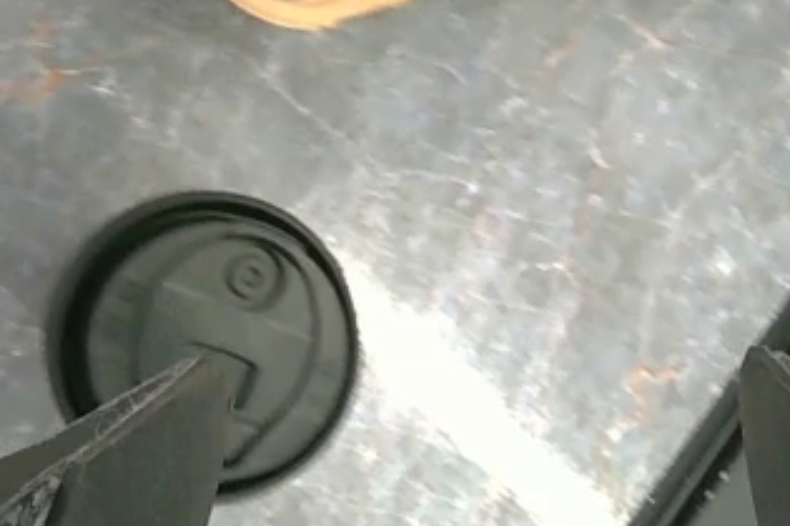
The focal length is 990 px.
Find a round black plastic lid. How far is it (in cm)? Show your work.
Pixel: (194, 274)
Edges: (71, 265), (348, 396)
Span in the image = √((348 − 71)² + (396 − 265)²) = 306 px
Physical span ≈ 8.4 cm
Depth = focal length × physical span ÷ span in the image = 990 × 8.4 ÷ 306 = 27.2 cm
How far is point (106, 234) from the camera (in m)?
0.268
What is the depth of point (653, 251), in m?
0.457
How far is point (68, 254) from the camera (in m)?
0.355
